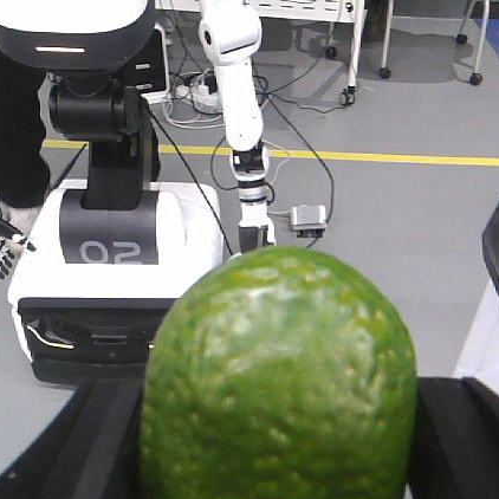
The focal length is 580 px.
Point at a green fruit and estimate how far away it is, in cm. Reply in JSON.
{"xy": [279, 415], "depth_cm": 9.3}
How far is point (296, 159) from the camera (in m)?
2.32
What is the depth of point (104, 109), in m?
1.11
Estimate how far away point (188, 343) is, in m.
0.10
